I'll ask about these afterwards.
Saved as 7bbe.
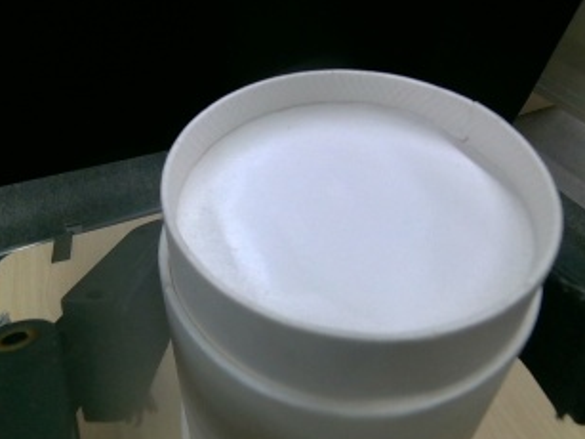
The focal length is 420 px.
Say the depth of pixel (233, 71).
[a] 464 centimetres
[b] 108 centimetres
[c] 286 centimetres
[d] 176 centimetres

b

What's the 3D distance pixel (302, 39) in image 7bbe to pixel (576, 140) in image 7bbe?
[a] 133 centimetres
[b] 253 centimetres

a

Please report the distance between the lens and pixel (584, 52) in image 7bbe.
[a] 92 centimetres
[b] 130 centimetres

b

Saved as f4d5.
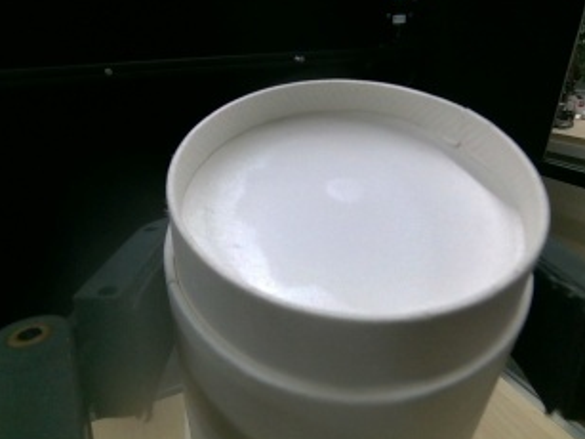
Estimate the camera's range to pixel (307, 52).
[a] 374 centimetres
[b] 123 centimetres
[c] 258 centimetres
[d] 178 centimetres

b

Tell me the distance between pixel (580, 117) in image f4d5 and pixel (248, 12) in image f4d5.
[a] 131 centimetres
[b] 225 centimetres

a

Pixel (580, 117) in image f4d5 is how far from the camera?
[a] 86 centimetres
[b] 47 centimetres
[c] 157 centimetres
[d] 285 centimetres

c

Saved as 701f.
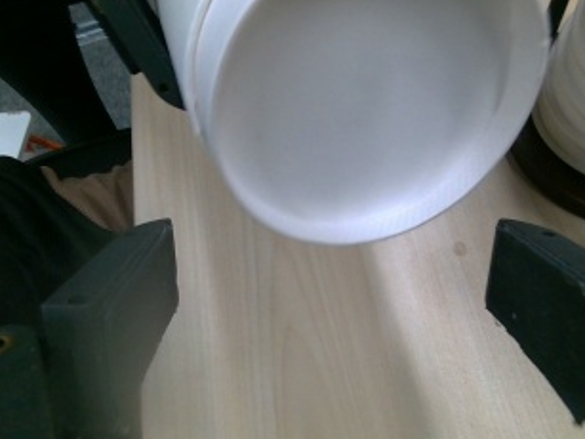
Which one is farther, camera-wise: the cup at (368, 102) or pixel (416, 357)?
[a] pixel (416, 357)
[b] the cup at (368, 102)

a

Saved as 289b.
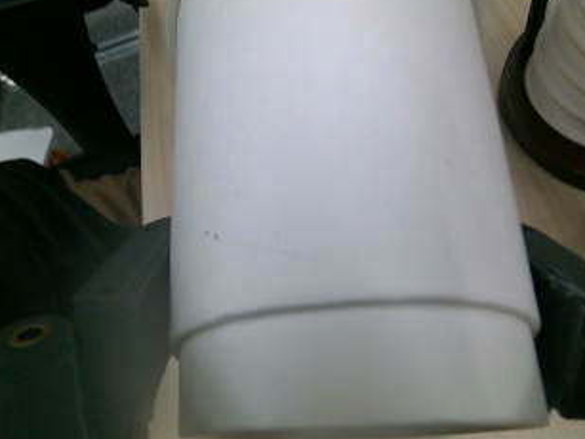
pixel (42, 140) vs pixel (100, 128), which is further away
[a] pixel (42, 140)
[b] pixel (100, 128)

a

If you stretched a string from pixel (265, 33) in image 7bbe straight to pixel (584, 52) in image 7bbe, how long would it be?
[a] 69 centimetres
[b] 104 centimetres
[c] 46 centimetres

b

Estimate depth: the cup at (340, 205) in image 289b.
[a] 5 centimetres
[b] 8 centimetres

a

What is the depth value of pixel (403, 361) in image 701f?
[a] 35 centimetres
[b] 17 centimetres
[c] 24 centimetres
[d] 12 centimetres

b

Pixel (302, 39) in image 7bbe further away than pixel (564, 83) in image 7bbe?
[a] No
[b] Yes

a

